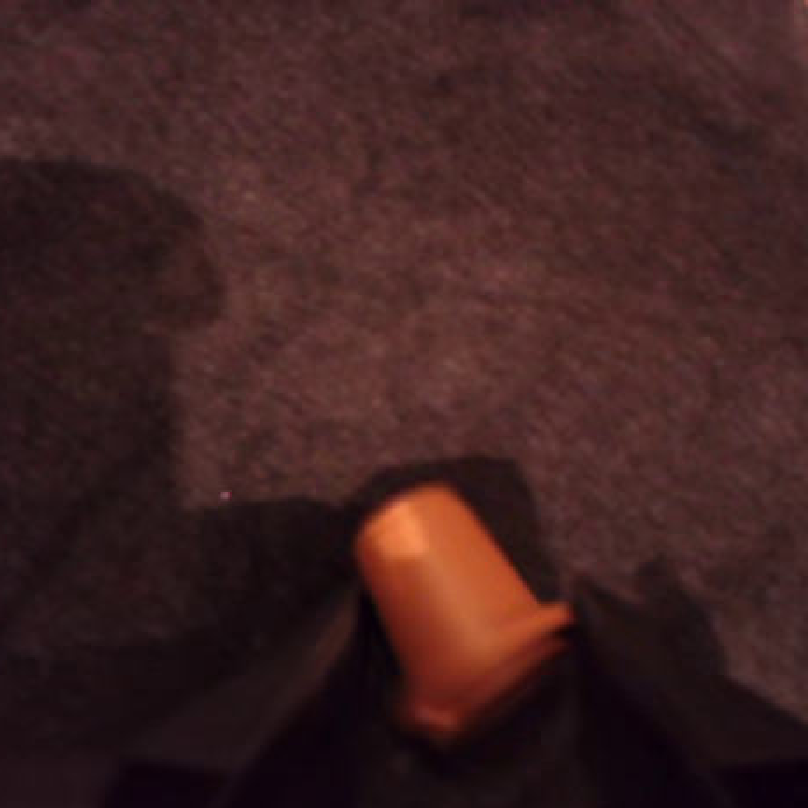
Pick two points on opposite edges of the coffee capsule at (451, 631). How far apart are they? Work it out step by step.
Real size ≈ 3.5 cm
Opposite edges: (357, 535), (518, 699)
Size in the image = √((518 - 357)² + (699 - 535)²) = 230 px
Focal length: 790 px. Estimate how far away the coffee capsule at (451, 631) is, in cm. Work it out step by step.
Distance = focal length × real size / size in the image = 790 × 3.5 / 230 = 12.0 cm
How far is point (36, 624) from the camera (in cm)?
11.7
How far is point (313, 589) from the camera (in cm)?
12.8
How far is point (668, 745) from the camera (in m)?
0.084
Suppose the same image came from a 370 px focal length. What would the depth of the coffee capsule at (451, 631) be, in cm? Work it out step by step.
Distance = focal length × real size / size in the image = 370 × 3.5 / 230 = 5.6 cm
